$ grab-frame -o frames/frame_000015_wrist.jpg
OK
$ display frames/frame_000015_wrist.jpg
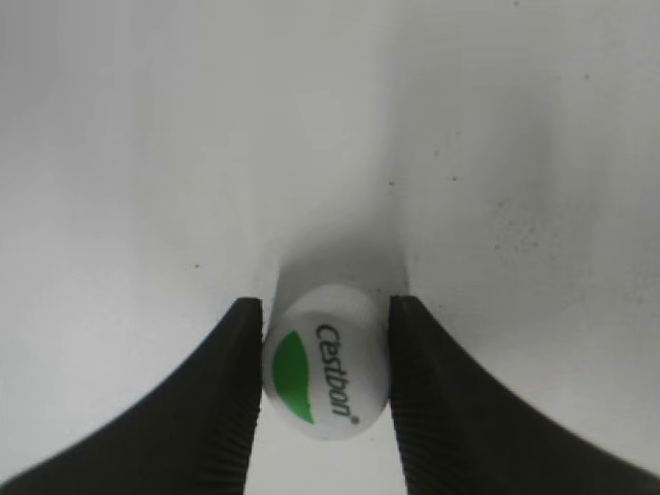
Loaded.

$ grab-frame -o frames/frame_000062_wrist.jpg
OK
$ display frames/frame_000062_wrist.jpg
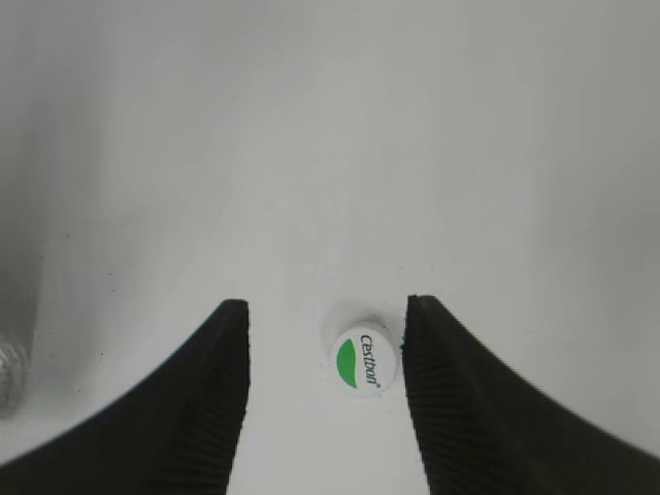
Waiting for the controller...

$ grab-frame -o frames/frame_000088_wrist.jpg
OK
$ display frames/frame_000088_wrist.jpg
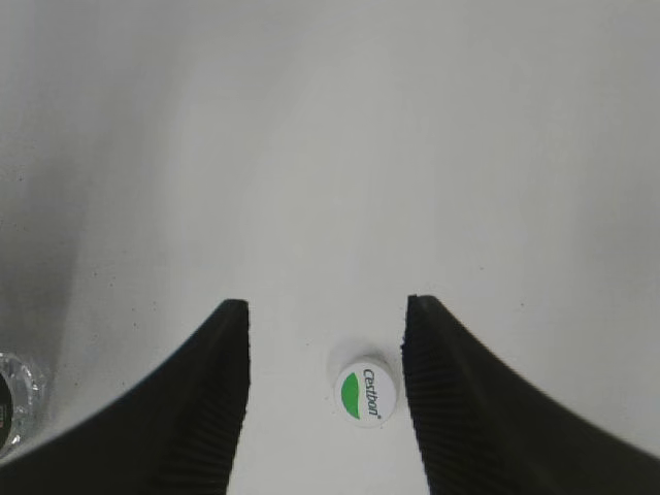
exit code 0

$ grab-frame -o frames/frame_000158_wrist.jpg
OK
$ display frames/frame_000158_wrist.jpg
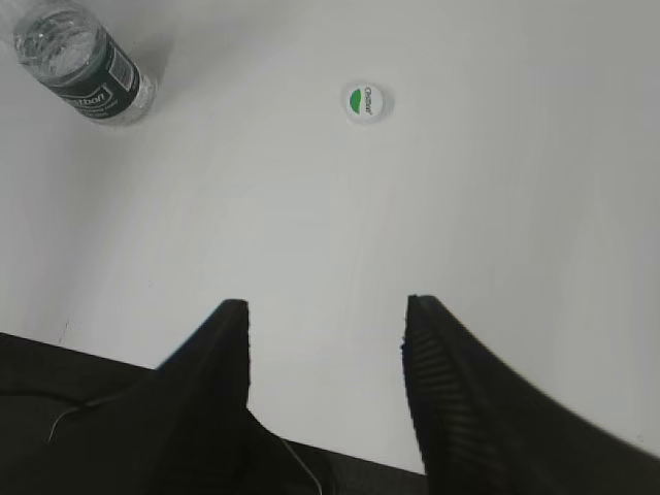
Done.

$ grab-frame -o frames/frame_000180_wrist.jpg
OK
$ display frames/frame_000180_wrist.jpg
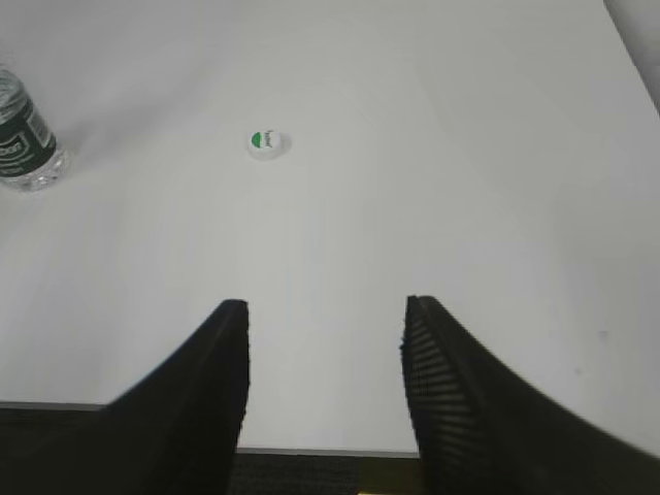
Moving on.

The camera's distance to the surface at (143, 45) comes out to 557 mm.
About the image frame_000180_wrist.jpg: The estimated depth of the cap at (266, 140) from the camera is 461 mm.
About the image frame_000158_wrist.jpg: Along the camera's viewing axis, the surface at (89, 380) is 383 mm out.
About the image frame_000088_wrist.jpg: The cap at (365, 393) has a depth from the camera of 244 mm.
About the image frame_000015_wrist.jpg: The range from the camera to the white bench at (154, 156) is 119 mm.
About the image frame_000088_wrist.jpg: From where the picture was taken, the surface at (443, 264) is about 253 mm away.
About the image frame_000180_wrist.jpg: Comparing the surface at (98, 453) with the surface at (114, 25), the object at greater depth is the surface at (114, 25).
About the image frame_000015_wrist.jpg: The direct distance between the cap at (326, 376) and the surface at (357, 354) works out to 9 mm.
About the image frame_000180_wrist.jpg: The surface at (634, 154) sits 455 mm from the camera.
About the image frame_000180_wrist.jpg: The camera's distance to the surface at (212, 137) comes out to 477 mm.
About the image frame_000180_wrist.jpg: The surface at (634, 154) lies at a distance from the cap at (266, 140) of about 330 mm.
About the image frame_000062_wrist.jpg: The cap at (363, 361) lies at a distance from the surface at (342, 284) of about 35 mm.
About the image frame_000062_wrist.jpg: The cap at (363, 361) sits 220 mm from the camera.
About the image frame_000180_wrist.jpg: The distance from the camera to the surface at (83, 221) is 421 mm.
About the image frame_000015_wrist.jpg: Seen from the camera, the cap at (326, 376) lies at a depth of 110 mm.
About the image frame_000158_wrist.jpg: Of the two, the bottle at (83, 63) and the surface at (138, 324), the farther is the surface at (138, 324).
